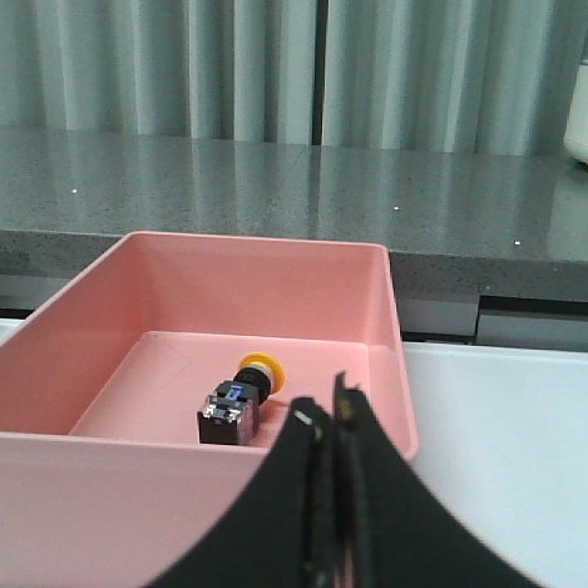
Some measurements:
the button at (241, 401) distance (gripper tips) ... 0.32 m.
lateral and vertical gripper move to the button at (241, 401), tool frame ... Left by 0.06 m, then down by 0.16 m.
